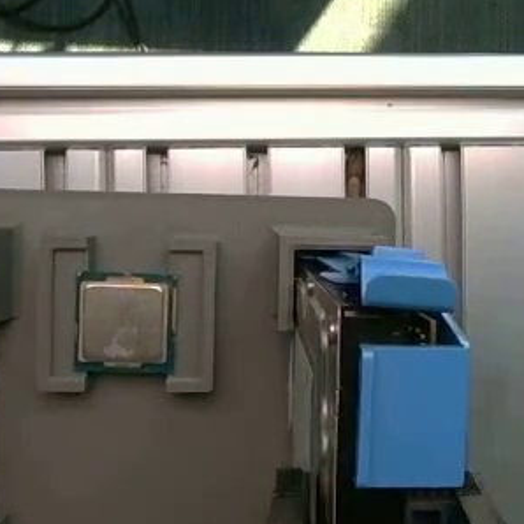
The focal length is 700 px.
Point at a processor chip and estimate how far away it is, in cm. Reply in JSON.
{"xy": [125, 310], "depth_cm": 25.8}
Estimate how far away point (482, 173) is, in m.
0.293
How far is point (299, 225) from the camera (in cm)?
27.4
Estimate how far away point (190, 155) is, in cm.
28.1
